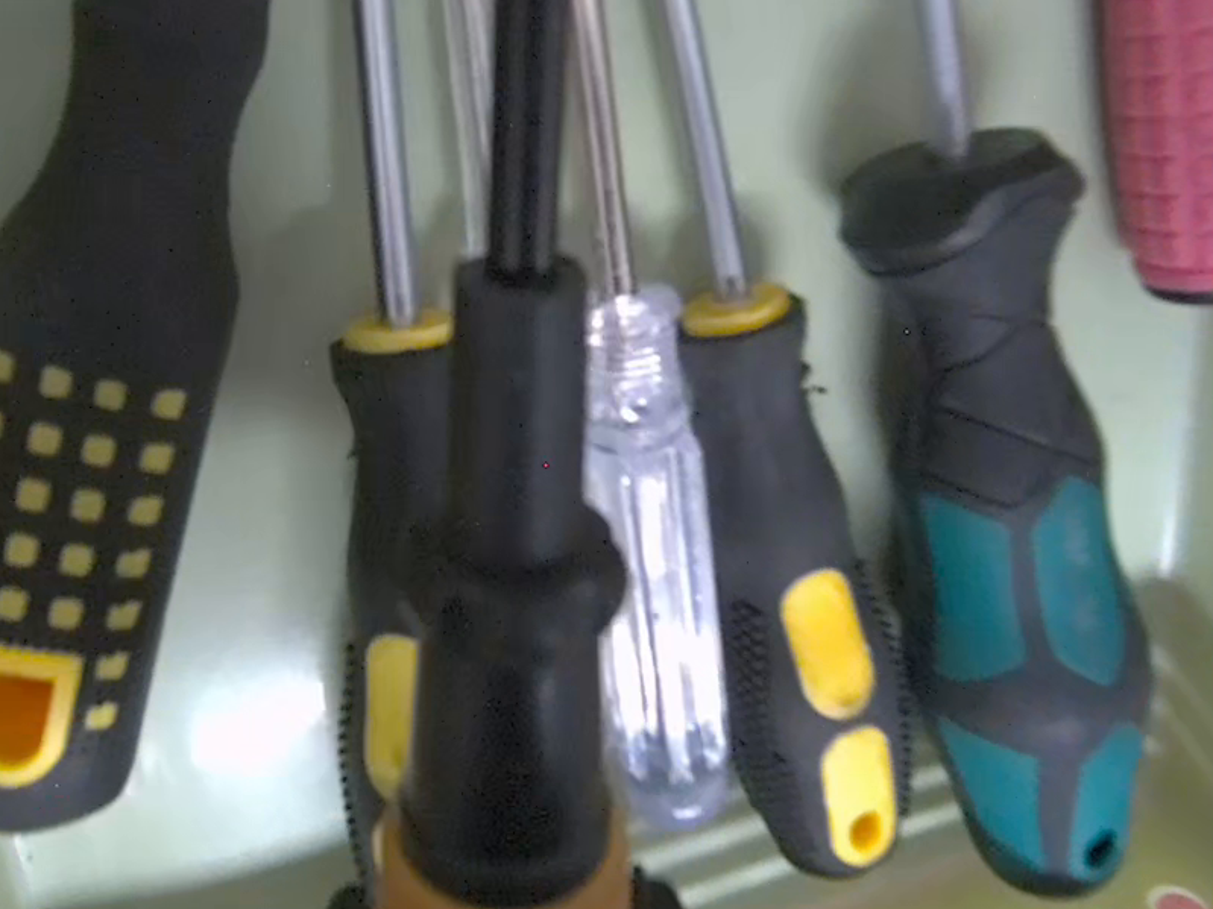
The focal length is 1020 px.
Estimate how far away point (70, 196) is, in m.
0.103
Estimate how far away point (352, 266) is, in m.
0.129
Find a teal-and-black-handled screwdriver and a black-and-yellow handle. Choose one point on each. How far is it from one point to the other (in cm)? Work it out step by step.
Teal-and-black-handled screwdriver: at (1022, 616), depth ~ 13.5 cm
Black-and-yellow handle: at (809, 635), depth ~ 13.5 cm
Offset across the image ~ 2.8 cm
Depth offset = 13.5 - 13.5 = 0.0 cm
Total distance = sqrt(offset across the image**2 + depth offset**2) = sqrt(2.8**2 + 0.0**2) = 2.8 cm
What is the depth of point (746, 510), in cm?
13.3
